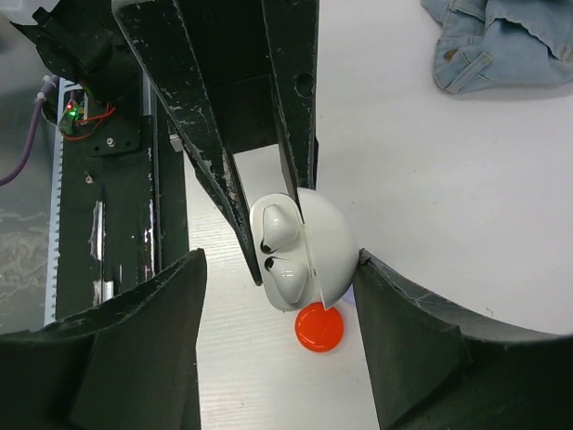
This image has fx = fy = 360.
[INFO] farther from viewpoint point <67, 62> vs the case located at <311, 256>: Point <67, 62>.
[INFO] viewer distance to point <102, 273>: 0.404 m.
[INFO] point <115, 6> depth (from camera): 0.113 m.
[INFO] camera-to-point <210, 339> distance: 0.380 m.
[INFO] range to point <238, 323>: 0.382 m.
